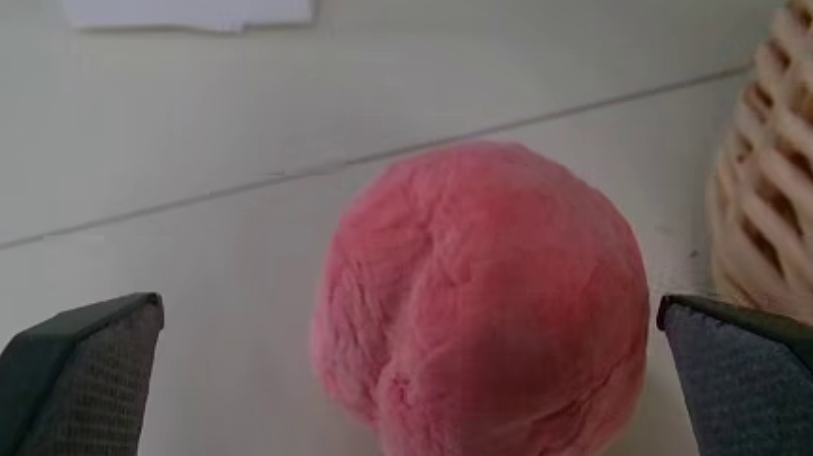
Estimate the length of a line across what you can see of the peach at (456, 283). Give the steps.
Physical size ≈ 5.5 cm
Opposite edges: (368, 185), (604, 447)
Apparent size = √((604 − 368)² + (447 − 185)²) = 353 px
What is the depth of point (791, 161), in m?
0.130
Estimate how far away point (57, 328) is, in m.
0.080
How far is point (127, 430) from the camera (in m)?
0.092
